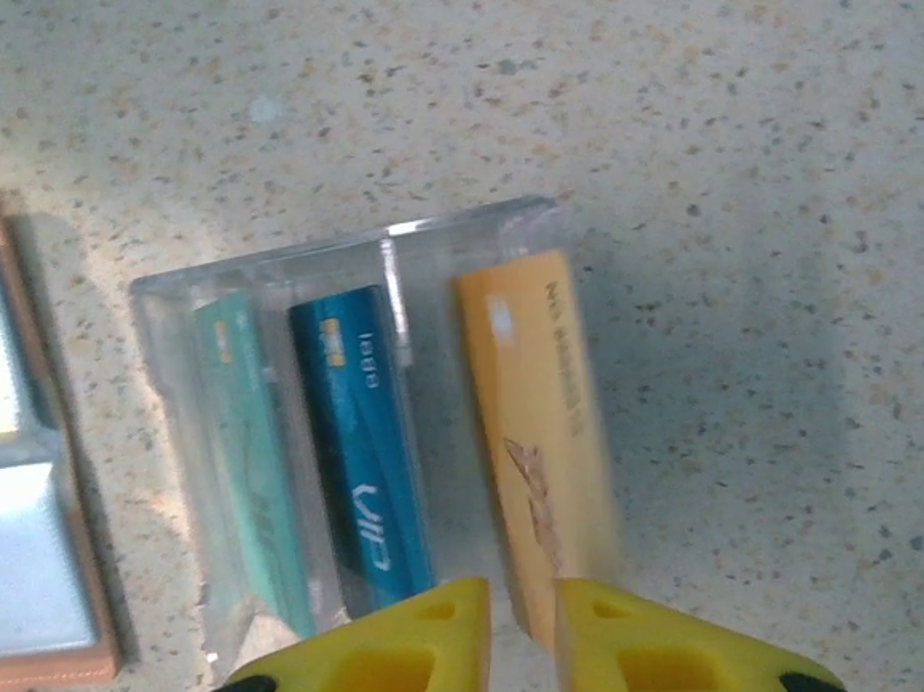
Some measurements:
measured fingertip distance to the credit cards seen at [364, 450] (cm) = 6.2
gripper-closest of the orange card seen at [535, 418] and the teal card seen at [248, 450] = orange card
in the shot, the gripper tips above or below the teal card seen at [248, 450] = below
